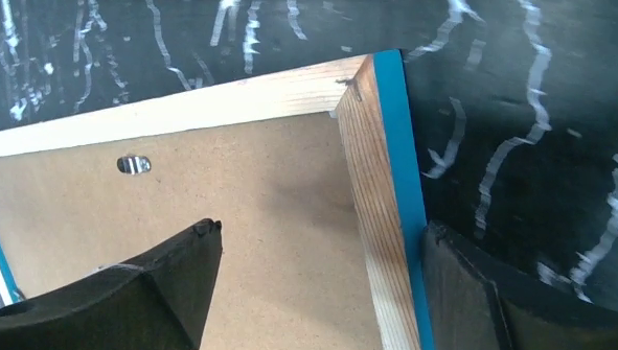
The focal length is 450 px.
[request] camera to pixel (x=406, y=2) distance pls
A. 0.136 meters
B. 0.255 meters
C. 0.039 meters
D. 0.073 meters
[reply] A
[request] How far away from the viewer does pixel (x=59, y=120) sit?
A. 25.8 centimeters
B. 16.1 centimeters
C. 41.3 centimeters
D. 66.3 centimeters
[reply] A
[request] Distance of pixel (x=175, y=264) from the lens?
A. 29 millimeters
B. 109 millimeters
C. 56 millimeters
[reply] B
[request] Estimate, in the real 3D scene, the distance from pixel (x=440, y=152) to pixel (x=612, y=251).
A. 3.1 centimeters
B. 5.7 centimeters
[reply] B
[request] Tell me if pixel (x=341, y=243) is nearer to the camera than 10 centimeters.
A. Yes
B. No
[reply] B
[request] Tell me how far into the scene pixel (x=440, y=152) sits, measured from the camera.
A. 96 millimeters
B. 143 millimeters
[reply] B
